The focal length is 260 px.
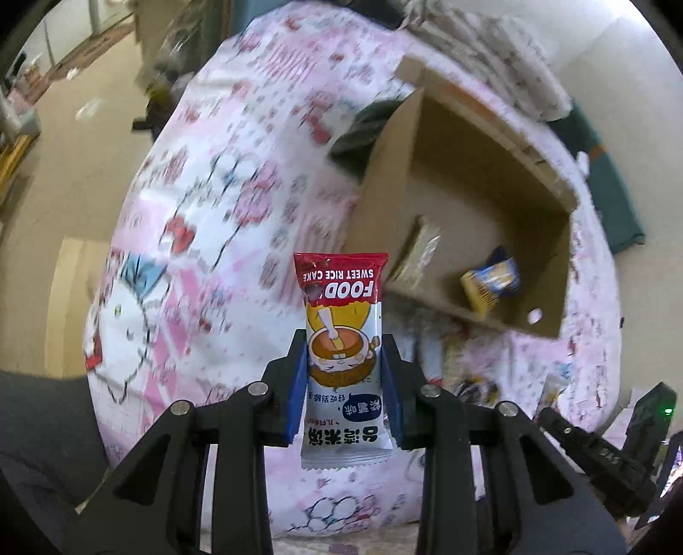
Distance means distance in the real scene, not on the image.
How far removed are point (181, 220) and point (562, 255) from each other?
46.1 centimetres

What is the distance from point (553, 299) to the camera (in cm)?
26.9

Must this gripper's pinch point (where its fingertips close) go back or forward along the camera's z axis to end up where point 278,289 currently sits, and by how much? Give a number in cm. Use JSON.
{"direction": "forward", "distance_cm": 10.1}

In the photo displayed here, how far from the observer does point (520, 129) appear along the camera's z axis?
0.589 m

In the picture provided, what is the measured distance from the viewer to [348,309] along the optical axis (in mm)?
110

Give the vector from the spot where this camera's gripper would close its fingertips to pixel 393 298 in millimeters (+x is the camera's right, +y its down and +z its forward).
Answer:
(52, -9, 137)

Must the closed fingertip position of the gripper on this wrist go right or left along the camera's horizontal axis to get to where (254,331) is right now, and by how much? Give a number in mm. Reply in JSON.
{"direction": "left", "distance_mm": 76}

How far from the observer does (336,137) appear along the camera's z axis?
0.307 metres

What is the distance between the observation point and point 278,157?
27.1 centimetres

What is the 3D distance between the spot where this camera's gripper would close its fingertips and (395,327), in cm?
13.5

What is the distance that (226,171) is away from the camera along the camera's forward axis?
0.799 feet

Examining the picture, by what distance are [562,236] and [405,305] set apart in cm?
25.9

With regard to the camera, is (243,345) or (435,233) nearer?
(243,345)

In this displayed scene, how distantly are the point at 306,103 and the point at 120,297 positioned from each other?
1.073 ft

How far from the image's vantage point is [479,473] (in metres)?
0.238

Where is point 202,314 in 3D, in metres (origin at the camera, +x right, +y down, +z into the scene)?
(-0.119, 0.035, 0.199)

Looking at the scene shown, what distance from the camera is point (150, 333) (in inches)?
6.97

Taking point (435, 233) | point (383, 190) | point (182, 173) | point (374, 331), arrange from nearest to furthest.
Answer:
point (374, 331)
point (383, 190)
point (182, 173)
point (435, 233)

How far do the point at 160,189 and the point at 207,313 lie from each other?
14.7cm

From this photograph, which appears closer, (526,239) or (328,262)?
(328,262)

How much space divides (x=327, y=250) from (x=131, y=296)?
0.197m

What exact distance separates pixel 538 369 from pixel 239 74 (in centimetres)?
66.2

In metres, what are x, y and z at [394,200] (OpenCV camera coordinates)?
(0.036, -0.051, 0.178)

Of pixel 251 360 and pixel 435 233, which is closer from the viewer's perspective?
pixel 251 360

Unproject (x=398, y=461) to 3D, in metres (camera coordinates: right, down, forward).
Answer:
(0.057, 0.194, 0.216)

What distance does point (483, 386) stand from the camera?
0.932 ft

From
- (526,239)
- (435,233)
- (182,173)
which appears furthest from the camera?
(526,239)
